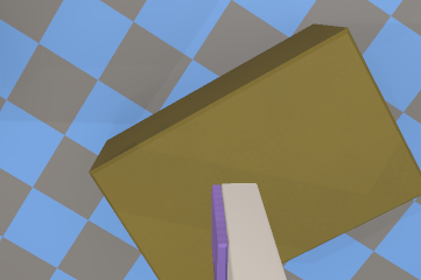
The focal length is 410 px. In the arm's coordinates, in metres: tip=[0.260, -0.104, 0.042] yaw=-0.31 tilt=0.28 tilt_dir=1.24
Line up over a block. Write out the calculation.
Block: at (271, 138)
Going straight down, the gripper lands at: (101, 134)
Offset right in the image ≈ 0.052 m
Offset up in the image ≈ 0.007 m
Image right, in the arm's axes = (cos(yaw), sin(yaw)) = (cos(-0.31), sin(-0.31)) = (0.952, -0.305)
Image up, in the arm's axes = (-sin(yaw), cos(yaw)) = (0.305, 0.952)
Move = offset right * image right + offset up * image up = 0.052 * (0.952, -0.305) + 0.007 * (0.305, 0.952) = (0.052, -0.009) m
New position = tip + move = (0.260, -0.104) + (0.052, -0.009) = (0.312, -0.113) m
Length of the move = sqrt(0.052^2 + (-0.009)^2) = 0.053 m
Lined up before moving (within 0.02 m)? 0.053 >= 0.02, so no
